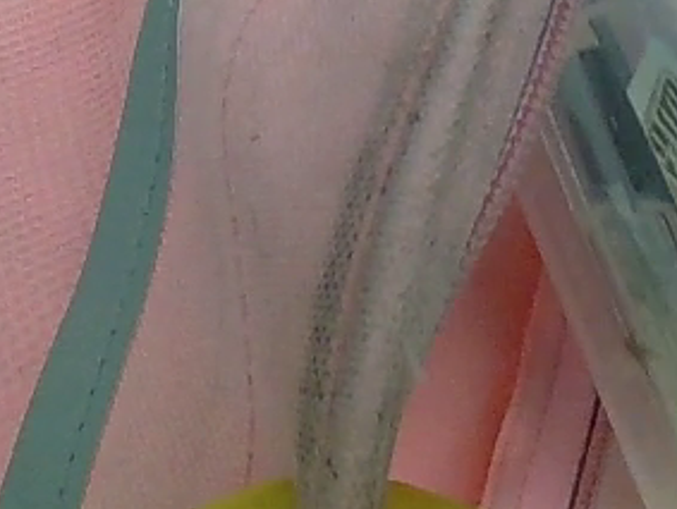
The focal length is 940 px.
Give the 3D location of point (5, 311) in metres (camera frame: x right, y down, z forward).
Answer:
(-0.059, 0.010, 0.168)

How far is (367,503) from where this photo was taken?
8.0cm

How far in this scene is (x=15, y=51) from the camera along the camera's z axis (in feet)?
0.584

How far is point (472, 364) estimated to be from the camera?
0.632ft

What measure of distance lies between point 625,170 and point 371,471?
88 mm

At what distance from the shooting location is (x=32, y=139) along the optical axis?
17.6cm

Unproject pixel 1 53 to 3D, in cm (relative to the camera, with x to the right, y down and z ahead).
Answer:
(-6.5, -3.9, 17.7)

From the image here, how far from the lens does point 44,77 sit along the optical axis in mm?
179

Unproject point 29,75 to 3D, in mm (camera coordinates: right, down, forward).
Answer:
(-60, -35, 178)

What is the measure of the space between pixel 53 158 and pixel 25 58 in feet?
0.068

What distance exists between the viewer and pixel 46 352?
169mm

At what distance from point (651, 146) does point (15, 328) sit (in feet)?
0.373

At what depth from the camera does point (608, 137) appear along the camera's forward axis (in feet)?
0.489

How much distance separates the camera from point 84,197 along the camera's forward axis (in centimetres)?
17.8

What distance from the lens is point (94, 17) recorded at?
7.28 inches
